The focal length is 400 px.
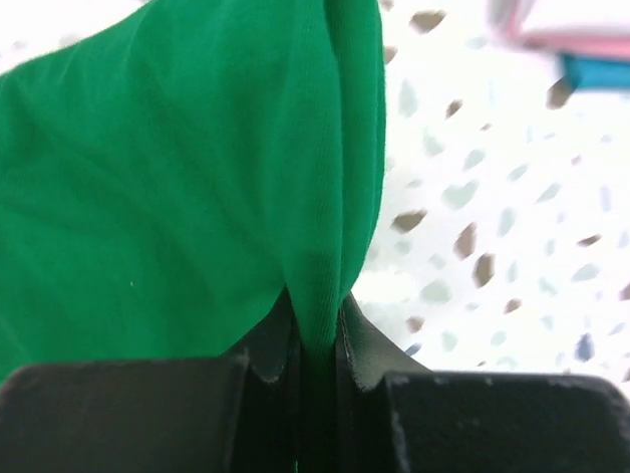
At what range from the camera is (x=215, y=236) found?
0.498 ft

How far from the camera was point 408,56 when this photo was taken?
0.208m

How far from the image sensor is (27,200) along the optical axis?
16.9 centimetres

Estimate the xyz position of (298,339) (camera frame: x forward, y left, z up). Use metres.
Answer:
(0.090, 0.004, -0.024)

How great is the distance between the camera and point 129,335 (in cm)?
18.3

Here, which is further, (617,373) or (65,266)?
(617,373)

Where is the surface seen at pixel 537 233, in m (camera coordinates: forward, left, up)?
(0.242, -0.139, 0.002)

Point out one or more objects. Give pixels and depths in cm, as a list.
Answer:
- green t-shirt (165, 177): 15.2 cm

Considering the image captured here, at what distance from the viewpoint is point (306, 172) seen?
0.117 meters

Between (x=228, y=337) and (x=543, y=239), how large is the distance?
200 mm

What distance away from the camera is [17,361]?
0.633ft

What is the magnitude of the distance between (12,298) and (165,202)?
0.095 m

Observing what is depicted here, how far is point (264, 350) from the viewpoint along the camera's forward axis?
0.082 meters

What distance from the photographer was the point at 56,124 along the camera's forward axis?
15.9cm

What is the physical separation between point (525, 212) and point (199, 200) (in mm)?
194

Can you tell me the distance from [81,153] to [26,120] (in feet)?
0.094

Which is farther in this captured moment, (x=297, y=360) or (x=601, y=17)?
(x=601, y=17)

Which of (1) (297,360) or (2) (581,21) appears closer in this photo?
(1) (297,360)
